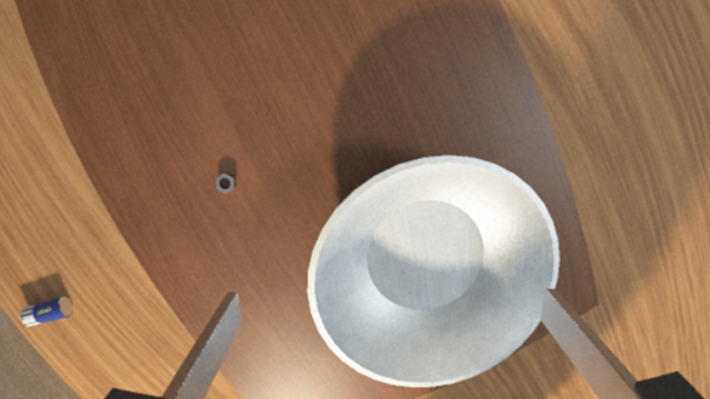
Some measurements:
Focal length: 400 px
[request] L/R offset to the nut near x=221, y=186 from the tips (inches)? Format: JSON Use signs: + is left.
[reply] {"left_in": 3.3}
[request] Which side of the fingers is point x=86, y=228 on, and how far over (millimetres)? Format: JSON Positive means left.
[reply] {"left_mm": 182}
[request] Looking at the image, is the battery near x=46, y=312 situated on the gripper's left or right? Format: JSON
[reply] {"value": "left"}
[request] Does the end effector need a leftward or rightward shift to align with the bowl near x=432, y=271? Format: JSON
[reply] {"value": "right"}
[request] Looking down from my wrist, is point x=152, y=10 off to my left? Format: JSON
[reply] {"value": true}
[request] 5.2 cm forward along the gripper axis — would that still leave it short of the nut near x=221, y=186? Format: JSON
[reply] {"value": true}
